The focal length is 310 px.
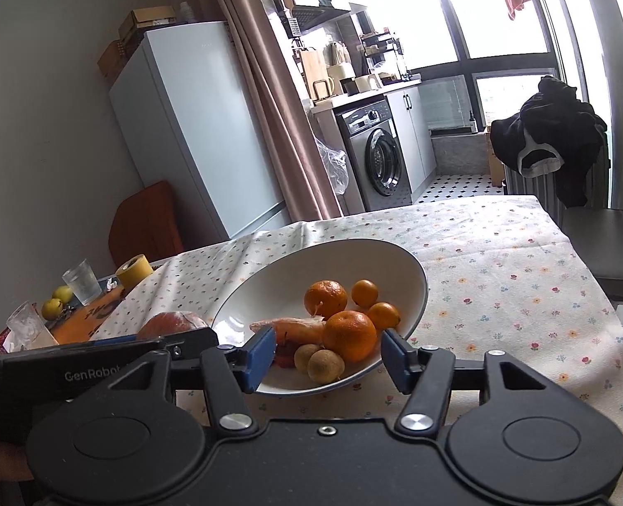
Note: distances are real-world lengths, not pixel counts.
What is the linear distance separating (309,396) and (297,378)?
0.063ft

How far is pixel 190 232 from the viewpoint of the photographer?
1.207 m

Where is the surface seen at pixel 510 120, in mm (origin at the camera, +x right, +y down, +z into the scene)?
(719, -492, 877)

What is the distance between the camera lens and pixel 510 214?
34.2cm

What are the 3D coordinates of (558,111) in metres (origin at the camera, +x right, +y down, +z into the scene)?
(0.788, -0.469, 0.673)

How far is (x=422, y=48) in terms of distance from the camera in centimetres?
213.2

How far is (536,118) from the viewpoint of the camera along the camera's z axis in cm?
74.1

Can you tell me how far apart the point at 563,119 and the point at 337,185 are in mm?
1108

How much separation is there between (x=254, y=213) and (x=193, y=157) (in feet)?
1.101

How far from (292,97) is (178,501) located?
135.0 centimetres

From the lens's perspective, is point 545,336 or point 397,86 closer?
point 545,336

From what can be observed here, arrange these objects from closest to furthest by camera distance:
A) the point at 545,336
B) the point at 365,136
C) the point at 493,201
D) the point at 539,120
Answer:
the point at 545,336
the point at 493,201
the point at 539,120
the point at 365,136

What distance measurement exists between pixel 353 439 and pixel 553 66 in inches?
107.32

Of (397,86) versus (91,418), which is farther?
(397,86)

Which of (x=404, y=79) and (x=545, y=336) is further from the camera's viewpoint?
(x=404, y=79)

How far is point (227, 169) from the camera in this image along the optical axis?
108.4 cm

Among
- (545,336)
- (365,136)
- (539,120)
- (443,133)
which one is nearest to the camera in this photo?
(545,336)

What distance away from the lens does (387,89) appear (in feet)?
5.999

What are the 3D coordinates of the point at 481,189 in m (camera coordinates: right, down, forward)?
(1.280, -0.489, 2.046)

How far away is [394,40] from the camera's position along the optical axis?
210.3 centimetres

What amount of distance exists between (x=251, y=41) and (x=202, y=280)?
106.6 centimetres

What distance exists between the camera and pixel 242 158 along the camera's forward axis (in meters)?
1.131

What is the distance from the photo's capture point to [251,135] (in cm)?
115.1
